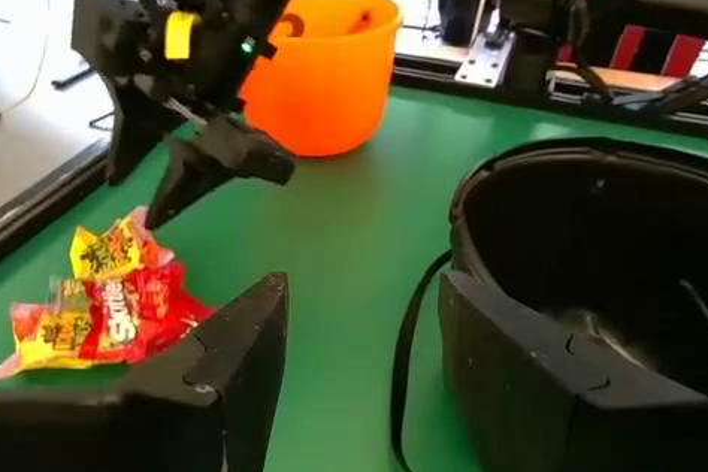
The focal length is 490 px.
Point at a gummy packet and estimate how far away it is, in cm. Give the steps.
Location: (112, 253)
Edge pixels: (72, 262), (152, 236)
Apparent size = sqrt((152 - 72)**2 + (262 - 236)**2) = 84 px
Actual size ~ 6.1 cm
Depth = focal length * actual size / apparent size = 490 * 6.1 / 84 = 35.6 cm
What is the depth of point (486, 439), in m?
0.081
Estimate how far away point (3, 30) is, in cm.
317.1
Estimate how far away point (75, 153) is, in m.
2.060
